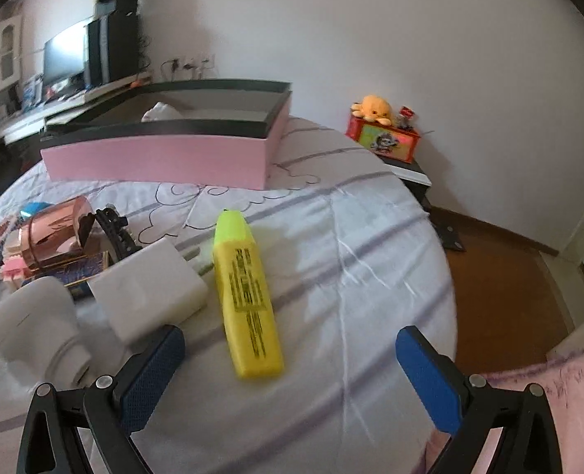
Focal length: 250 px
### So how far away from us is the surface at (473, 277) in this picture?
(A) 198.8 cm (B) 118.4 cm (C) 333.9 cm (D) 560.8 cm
B

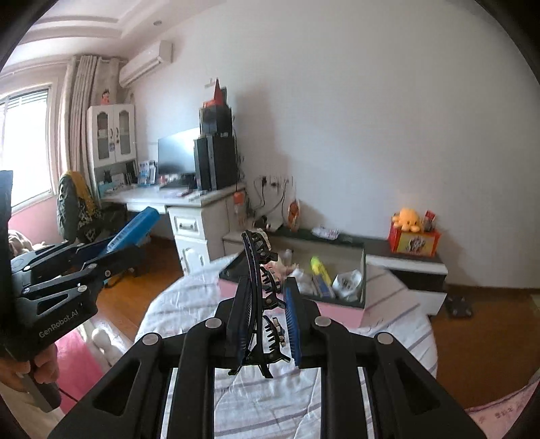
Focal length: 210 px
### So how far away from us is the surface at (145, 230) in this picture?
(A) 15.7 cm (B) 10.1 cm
A

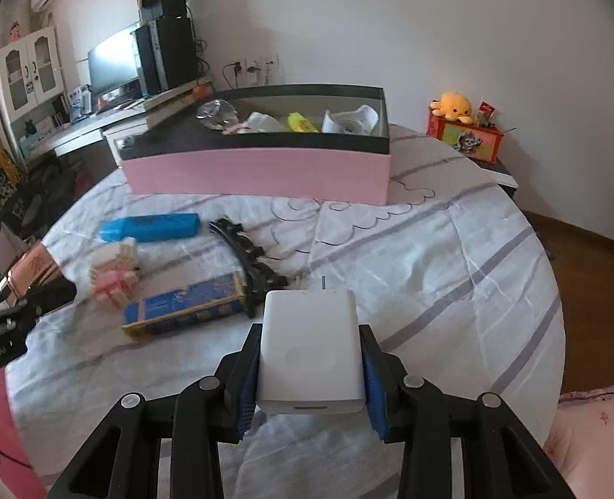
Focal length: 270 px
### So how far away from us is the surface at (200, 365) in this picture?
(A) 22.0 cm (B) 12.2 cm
B

